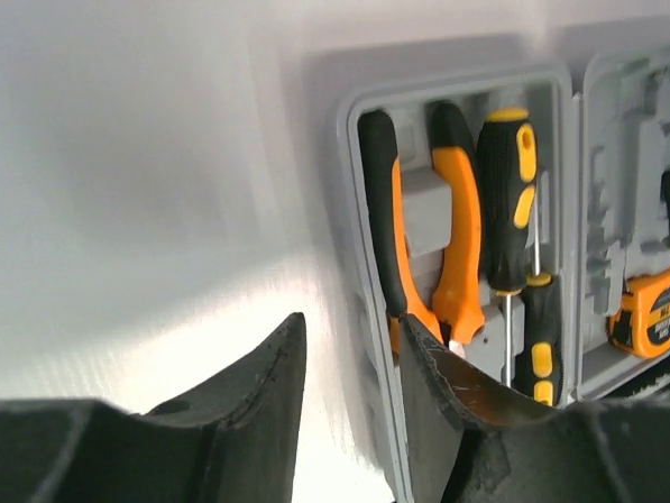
Would you say the grey tool case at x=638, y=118 is left or right of the gripper? Going by the photo, right.
I need the approach-axis distance from the fingertips to the grey tool case. [centimeters] A rough figure will do. Roughly 13 cm.
